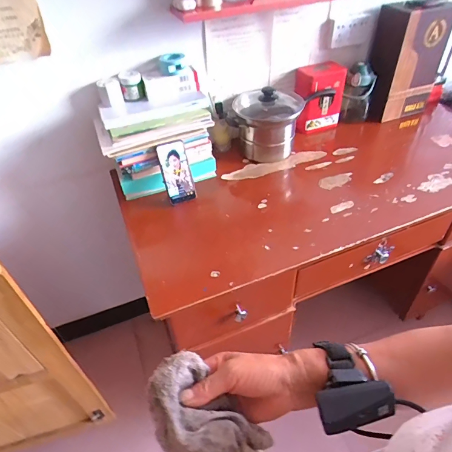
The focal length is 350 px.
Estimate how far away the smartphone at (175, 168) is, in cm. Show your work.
Edges: (167, 142), (184, 201)
True size across the line of sight ≈ 16.6 cm
Size in the image = √((184 - 167)² + (201 - 142)²) = 61 px
Depth = focal length × true size / size in the image = 350 × 16.6 / 61 = 95.2 cm
